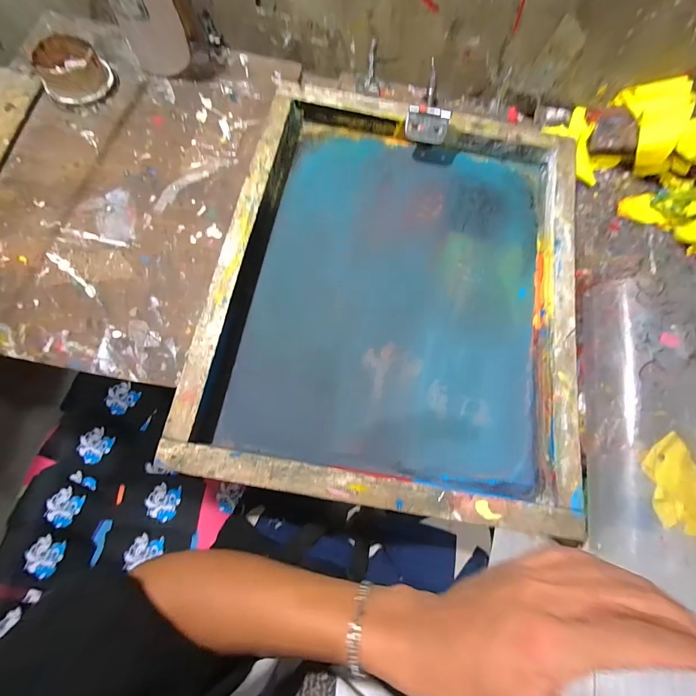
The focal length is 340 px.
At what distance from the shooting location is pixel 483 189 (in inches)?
20.66

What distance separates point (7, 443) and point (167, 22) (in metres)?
0.967

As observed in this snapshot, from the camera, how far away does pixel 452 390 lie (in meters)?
0.435

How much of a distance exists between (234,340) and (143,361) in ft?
0.370

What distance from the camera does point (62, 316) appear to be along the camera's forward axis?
0.429 meters

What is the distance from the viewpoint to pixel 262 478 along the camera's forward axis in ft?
1.169

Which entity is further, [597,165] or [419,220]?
[597,165]

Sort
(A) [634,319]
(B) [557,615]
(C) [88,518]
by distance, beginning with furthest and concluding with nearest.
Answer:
(C) [88,518] > (A) [634,319] > (B) [557,615]

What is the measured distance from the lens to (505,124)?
0.509m

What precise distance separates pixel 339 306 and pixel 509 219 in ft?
0.972

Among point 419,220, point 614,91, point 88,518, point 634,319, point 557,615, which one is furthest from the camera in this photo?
point 88,518

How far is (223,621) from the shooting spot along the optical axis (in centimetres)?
23.9

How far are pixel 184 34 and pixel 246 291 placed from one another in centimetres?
45.6

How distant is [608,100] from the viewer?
556 millimetres

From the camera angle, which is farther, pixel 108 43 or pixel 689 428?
pixel 108 43

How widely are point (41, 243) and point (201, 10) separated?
0.467 m

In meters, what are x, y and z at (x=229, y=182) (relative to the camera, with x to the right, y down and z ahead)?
(-0.175, -0.245, 0.505)

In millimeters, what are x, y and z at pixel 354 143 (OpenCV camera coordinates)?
(9, -321, 537)

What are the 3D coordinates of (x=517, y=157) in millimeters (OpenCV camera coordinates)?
(261, -294, 527)

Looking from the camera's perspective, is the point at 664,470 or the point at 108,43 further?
the point at 108,43

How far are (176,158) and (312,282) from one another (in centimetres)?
28.7

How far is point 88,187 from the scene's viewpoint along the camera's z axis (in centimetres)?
48.5

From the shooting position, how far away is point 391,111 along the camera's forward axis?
0.507m
